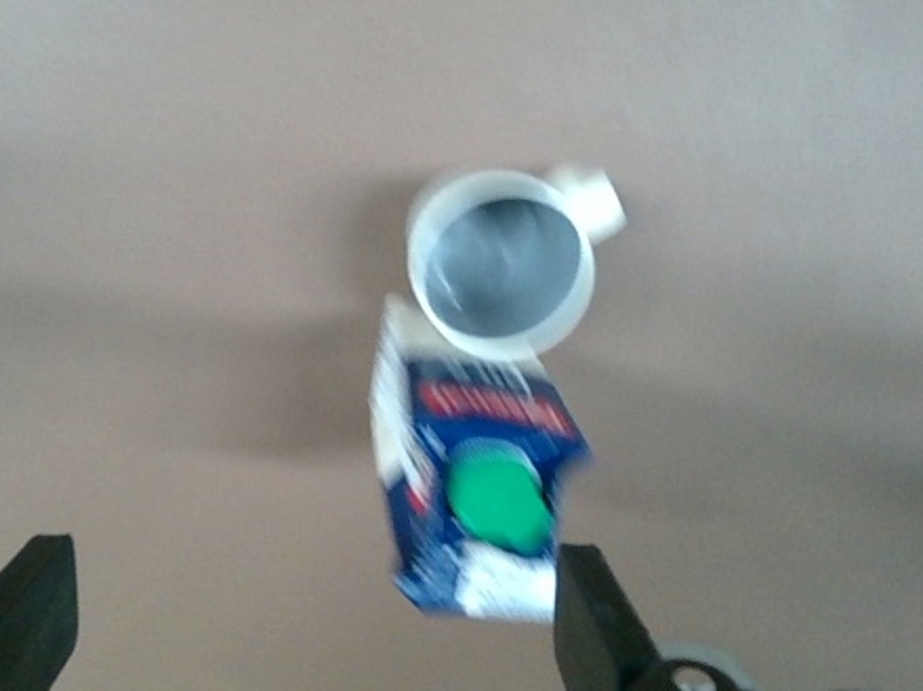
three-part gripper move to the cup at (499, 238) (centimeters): right: 8.4; up: 5.9; forward: 30.5
